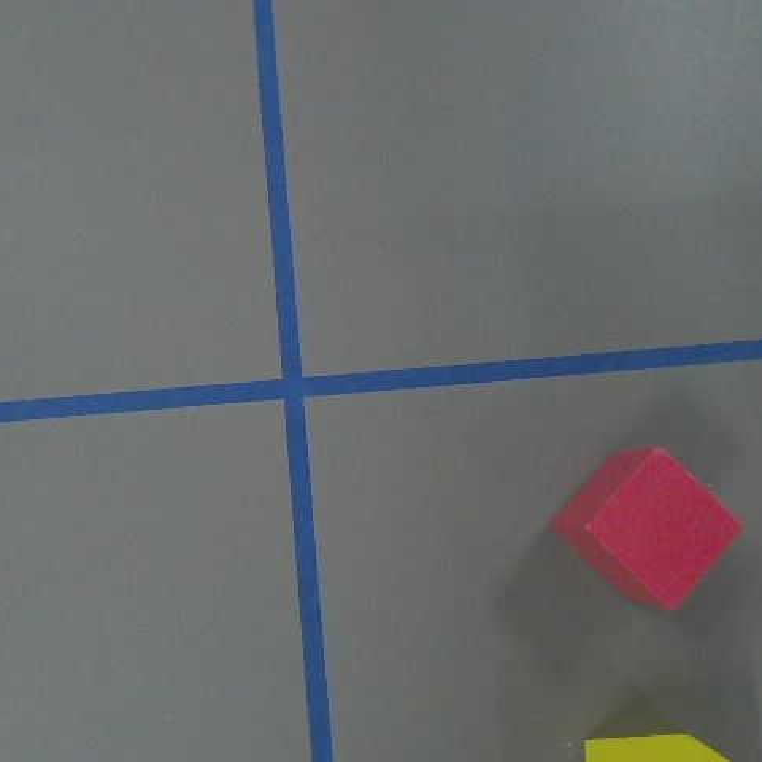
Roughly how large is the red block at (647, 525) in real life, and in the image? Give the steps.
True size ≈ 6.2 cm
Endpoints: (594, 476), (701, 575)
Apparent size = √((701 − 594)² + (575 − 476)²) = 146 px
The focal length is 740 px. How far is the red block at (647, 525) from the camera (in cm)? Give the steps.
Depth = focal length × true size / apparent size = 740 × 6.2 / 146 = 31.4 cm
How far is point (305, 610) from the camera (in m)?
0.36
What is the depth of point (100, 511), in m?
0.36
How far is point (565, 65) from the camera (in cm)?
39.0
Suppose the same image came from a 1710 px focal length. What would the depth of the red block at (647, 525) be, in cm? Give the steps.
Depth = focal length × true size / apparent size = 1710 × 6.2 / 146 = 72.6 cm
